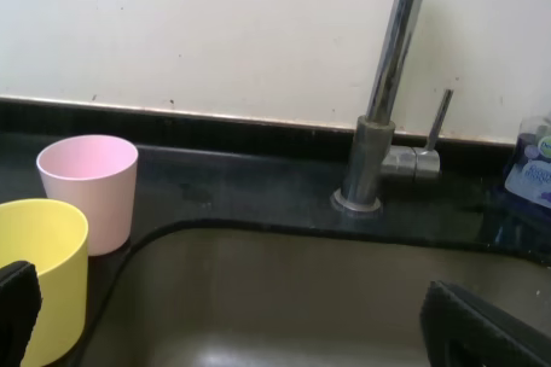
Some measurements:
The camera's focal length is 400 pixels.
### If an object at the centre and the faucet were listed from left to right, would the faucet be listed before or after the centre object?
after

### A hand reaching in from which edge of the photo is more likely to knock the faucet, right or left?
right

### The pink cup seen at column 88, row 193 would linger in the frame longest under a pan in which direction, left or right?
left

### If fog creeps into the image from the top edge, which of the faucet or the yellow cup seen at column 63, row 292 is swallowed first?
the faucet

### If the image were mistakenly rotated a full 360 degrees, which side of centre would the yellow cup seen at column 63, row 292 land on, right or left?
left

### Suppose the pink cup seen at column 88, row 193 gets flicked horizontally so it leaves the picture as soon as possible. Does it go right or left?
left

